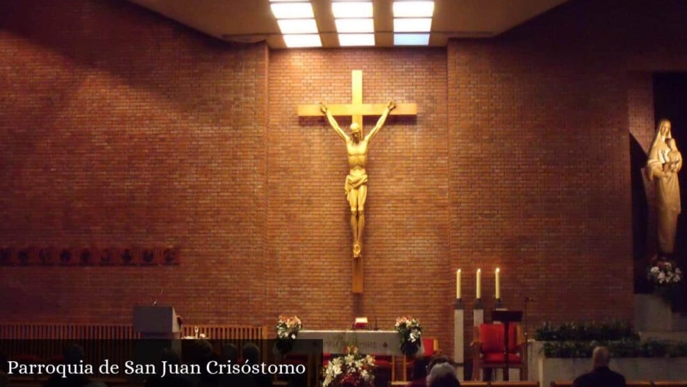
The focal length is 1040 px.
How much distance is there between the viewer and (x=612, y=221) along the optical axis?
50.8 feet

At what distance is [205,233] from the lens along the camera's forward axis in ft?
51.8

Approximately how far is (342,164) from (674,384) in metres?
7.96

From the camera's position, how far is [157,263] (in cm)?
1582

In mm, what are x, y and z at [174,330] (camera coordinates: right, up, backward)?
(-2002, -1623, -12385)

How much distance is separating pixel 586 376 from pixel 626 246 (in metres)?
7.30

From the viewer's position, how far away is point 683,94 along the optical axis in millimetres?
17523

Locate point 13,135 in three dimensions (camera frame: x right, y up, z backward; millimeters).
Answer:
(-5156, 912, -16322)

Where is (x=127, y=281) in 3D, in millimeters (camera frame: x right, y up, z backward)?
(-3282, -1330, -15864)

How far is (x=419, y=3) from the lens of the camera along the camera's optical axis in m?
14.9

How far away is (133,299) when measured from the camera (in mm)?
15816

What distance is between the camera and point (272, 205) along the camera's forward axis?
53.6 feet

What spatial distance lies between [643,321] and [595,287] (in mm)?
982

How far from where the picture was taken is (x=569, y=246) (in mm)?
15478

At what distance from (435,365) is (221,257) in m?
8.47

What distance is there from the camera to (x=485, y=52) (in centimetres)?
1587

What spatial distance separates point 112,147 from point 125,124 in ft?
1.32

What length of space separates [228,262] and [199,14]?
3691 mm
